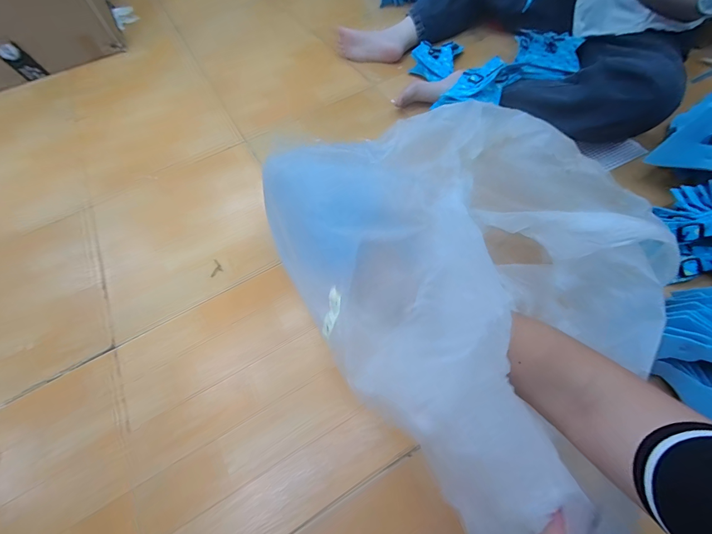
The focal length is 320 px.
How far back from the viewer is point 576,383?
0.864 ft

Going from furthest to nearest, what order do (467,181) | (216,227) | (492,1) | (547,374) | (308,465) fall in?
(492,1) > (216,227) > (308,465) > (467,181) > (547,374)

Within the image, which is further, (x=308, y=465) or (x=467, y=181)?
(x=308, y=465)

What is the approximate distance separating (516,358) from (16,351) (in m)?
0.841

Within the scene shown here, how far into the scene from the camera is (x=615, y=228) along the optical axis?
418 mm

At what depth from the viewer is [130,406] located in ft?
1.709

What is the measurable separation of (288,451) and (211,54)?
124.5cm

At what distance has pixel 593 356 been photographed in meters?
0.278

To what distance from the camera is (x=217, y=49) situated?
3.665 feet

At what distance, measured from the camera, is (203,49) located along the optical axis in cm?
112.0

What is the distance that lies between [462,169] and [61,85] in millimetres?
1334

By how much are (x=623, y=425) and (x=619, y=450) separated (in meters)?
0.019

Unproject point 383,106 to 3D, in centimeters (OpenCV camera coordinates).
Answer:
(7.2, -43.1, 84.7)

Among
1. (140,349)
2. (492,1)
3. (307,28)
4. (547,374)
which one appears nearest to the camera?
(547,374)

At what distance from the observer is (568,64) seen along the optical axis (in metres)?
0.781

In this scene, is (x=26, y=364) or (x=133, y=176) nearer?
(x=26, y=364)

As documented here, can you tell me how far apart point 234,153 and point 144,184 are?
8.80 inches

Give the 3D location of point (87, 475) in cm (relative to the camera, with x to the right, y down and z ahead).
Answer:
(-40.2, 31.2, 47.3)

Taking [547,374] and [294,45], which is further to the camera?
[294,45]

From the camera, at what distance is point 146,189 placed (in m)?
0.755

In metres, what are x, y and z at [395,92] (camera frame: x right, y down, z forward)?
(0.106, -0.473, 0.856)

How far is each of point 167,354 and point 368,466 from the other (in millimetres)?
389

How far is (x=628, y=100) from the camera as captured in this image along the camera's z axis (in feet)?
1.906
